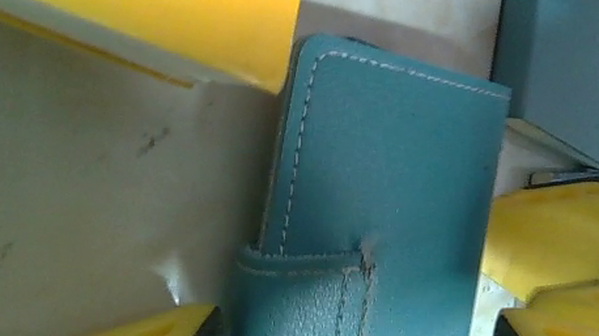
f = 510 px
Drag the blue-grey book at x=565, y=63 horizontally toward the nearest side edge of the frame. Which of its sides is at the back, right or left?
Left.
Panning which way, right or left, would bring the blue-grey book at x=565, y=63 through the centre of the view before it exits?
Right.
